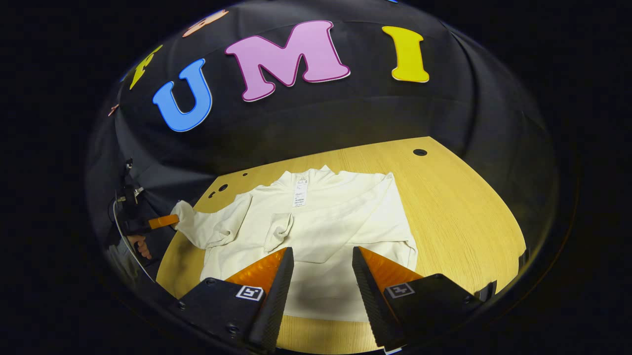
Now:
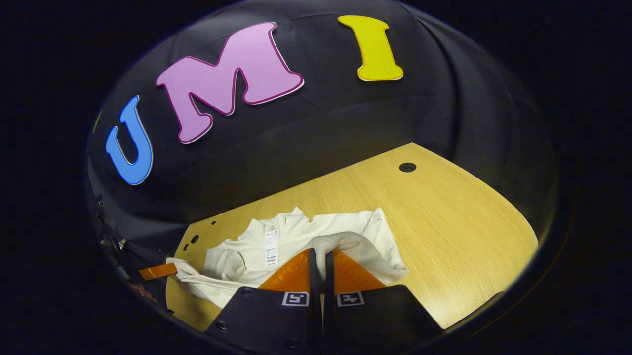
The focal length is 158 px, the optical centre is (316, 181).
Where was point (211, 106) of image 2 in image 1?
[276, 77]
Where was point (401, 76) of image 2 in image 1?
[427, 80]
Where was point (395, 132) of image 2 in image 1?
[415, 124]
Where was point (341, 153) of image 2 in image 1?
[368, 131]
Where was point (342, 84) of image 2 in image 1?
[378, 79]
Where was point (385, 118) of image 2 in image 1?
[408, 111]
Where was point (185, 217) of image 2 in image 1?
[216, 169]
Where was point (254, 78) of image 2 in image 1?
[313, 63]
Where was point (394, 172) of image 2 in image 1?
[408, 153]
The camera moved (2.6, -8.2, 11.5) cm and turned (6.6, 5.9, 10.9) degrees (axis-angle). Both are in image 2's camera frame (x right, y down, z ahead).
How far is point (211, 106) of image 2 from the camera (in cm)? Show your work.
Match in image 1: (276, 77)
Lens distortion: too large to triangulate
Depth ≈ 28.4 cm
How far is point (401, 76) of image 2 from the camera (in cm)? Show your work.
Match in image 1: (427, 80)
Lens distortion: too large to triangulate
Depth ≈ 35.1 cm
